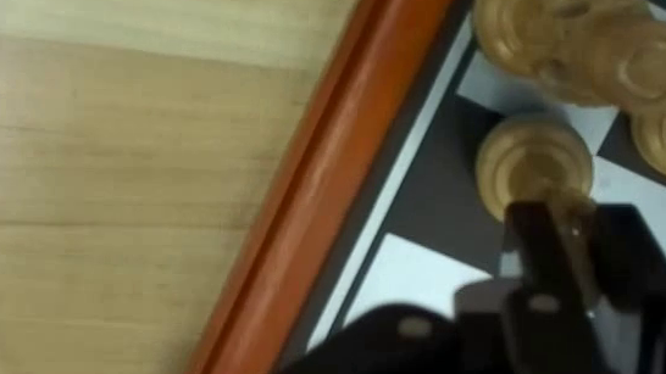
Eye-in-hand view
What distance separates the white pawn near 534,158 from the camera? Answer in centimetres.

20.6

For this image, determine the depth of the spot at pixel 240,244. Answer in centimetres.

24.6

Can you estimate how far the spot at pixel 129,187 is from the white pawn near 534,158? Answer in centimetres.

10.6

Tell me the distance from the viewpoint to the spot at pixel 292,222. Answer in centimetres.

22.8

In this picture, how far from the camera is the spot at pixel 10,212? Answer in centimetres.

24.3

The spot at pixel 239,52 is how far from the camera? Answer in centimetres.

23.2

